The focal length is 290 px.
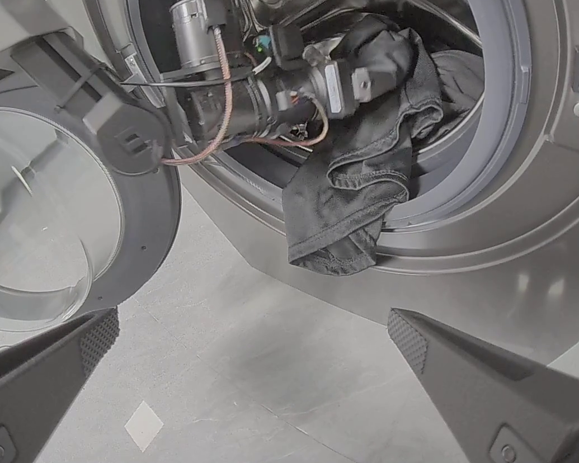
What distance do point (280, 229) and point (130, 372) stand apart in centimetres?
57.2

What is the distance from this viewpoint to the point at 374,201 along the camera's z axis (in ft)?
0.913

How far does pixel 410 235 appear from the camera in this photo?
268mm

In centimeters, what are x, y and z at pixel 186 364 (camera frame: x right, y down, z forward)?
(-22.0, 30.6, 61.8)

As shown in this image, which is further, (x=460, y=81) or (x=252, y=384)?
(x=252, y=384)

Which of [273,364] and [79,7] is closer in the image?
[79,7]

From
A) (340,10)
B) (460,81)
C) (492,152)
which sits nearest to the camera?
(492,152)

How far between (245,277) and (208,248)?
173 mm

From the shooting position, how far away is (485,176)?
0.554 ft

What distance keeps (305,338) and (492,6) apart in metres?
0.569

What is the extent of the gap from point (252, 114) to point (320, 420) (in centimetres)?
49.3

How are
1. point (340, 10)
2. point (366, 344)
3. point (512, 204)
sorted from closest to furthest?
1. point (512, 204)
2. point (340, 10)
3. point (366, 344)

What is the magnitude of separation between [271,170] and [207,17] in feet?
0.663

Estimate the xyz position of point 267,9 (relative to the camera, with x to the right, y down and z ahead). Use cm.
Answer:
(-2.9, -39.5, 42.5)

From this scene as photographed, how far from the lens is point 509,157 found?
148 mm

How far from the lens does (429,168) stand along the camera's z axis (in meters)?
0.252

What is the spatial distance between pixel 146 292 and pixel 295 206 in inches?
26.14

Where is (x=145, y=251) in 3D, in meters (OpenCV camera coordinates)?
(-0.211, 0.037, 0.404)

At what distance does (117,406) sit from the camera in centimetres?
59.2

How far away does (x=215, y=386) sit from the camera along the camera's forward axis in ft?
1.852

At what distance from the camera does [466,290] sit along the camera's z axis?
11.23 inches

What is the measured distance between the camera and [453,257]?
0.842 feet

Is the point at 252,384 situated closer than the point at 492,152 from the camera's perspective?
No
